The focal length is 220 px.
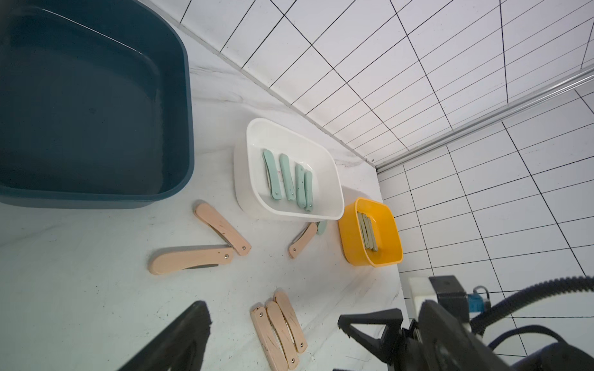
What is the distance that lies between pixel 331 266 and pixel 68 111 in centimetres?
46.7

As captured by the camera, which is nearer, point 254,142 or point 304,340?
point 304,340

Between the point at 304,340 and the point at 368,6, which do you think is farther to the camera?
the point at 368,6

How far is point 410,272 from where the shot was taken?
0.776 meters

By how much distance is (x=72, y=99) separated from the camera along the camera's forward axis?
10.03 inches

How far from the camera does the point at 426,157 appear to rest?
0.836 metres

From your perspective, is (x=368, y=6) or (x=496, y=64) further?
(x=496, y=64)

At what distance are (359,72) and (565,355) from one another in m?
0.551

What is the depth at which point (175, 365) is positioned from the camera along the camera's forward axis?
8.2cm

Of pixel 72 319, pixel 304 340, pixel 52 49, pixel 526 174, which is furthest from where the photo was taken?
pixel 526 174

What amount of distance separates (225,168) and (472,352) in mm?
358

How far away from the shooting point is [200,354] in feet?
0.301

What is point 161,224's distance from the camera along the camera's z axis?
276 millimetres

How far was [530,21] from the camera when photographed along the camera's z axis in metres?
0.450

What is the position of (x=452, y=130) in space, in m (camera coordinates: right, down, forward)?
(0.568, -0.189, 0.761)

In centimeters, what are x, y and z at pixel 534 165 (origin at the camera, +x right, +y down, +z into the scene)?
(70.1, -5.7, 59.8)

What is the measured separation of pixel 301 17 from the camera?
16.85 inches

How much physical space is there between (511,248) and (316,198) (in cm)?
59.7

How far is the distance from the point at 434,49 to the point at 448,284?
0.524m

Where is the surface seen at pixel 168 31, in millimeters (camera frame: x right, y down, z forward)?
(-170, -191, 301)

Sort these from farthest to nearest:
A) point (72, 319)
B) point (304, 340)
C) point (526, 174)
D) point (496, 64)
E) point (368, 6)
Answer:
point (526, 174) > point (496, 64) > point (368, 6) > point (304, 340) > point (72, 319)

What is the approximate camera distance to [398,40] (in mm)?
477

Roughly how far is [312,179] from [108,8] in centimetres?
40.7
